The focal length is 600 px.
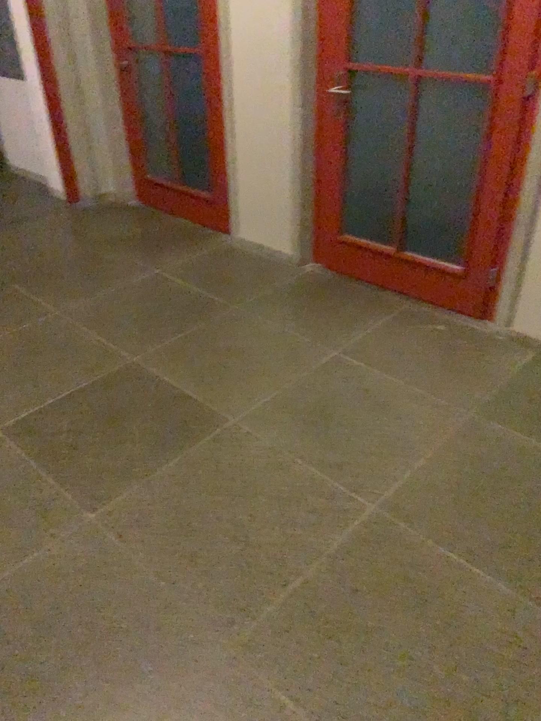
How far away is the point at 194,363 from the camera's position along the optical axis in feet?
9.22

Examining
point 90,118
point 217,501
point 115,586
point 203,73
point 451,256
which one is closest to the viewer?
point 115,586

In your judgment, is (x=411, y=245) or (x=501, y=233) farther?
(x=411, y=245)

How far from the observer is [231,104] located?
11.5ft

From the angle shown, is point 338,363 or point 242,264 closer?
point 338,363

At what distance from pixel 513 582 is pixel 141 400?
5.18 feet

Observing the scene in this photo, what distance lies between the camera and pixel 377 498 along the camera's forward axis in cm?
207

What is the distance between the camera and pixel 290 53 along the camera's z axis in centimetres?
308

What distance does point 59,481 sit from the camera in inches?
85.7

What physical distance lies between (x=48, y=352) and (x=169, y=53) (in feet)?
6.82

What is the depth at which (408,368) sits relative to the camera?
8.93 ft

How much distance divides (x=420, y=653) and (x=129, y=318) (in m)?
2.18

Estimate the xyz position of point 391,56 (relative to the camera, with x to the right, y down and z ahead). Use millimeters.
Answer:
(782, -1894, 3834)

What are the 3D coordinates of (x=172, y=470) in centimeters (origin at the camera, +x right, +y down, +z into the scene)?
(-36, 43, 221)

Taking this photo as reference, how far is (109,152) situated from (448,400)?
3.28 m

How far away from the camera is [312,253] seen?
3.56 metres

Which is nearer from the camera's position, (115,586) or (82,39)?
(115,586)

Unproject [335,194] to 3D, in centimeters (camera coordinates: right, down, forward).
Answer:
(37, -88, 333)

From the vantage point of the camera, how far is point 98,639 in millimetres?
1665

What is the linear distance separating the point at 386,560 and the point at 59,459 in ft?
4.12

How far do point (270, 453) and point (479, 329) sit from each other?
1346 millimetres

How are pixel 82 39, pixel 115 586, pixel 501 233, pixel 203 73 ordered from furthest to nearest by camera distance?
pixel 82 39 → pixel 203 73 → pixel 501 233 → pixel 115 586

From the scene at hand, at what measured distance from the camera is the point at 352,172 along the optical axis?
3617mm
